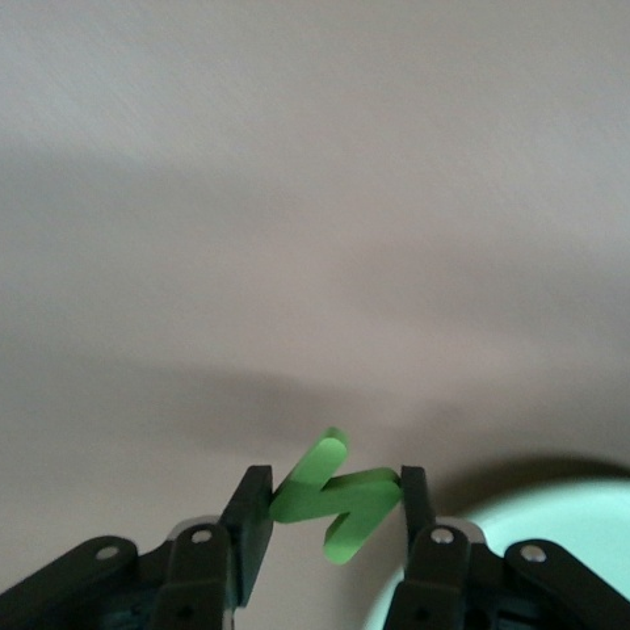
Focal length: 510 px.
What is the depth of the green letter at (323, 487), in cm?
15.5
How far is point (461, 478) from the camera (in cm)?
22.3
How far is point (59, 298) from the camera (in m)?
0.20
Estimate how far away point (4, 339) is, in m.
0.21
